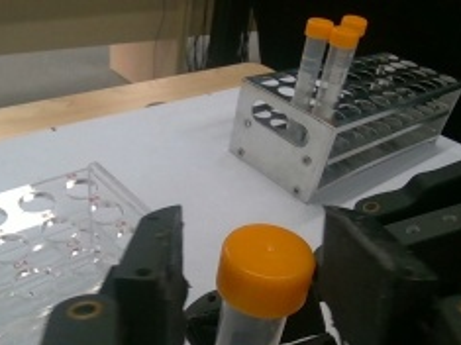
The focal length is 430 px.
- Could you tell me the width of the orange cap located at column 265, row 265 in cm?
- 2.0 centimeters
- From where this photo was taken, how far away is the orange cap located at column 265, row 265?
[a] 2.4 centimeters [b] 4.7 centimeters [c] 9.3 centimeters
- c
